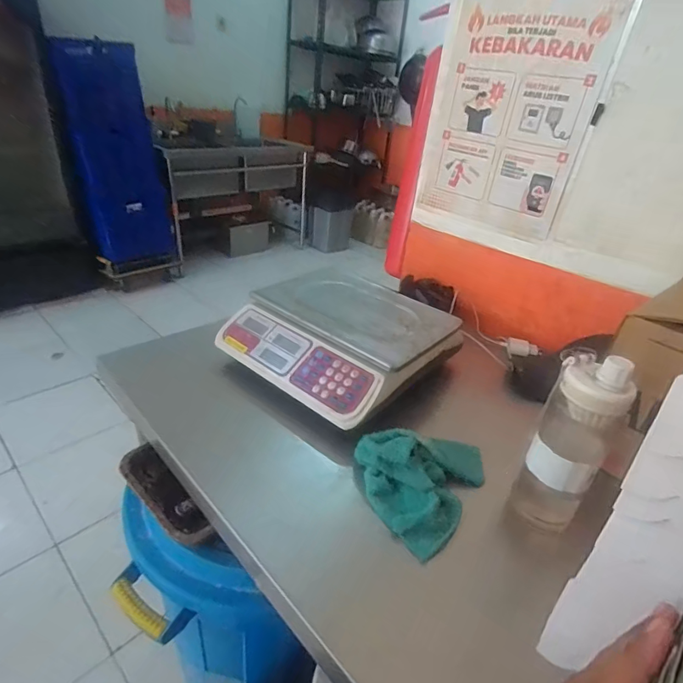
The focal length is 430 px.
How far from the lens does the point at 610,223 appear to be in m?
0.761

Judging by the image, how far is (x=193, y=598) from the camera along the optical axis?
0.675m

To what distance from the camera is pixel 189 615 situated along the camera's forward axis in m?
0.578

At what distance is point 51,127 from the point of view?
6.890ft

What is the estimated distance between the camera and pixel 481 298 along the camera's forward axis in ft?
3.204

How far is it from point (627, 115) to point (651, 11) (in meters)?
0.136

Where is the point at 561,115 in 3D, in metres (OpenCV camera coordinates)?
(0.386, -0.396, 0.758)

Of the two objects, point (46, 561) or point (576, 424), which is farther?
point (46, 561)

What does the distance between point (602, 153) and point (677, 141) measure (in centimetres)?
10.2

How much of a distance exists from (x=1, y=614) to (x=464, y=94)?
1.670 m

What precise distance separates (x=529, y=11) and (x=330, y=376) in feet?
2.318

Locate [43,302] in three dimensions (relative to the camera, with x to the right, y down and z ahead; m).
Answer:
(-1.647, -0.214, 2.385)

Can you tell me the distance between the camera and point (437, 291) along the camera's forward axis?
3.144 ft

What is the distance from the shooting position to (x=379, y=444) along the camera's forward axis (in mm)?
586

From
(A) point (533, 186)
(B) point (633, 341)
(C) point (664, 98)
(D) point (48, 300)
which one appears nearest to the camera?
(B) point (633, 341)

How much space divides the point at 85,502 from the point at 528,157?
1.559m

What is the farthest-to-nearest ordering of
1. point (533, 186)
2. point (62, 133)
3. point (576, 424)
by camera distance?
1. point (62, 133)
2. point (533, 186)
3. point (576, 424)

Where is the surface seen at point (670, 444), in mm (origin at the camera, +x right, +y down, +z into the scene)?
(191, 60, 251)

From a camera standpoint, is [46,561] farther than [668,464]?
Yes

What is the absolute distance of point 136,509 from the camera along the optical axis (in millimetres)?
650

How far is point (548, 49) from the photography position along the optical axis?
29.12 inches

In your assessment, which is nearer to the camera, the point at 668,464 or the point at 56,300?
the point at 668,464

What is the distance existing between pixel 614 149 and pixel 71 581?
64.84 inches
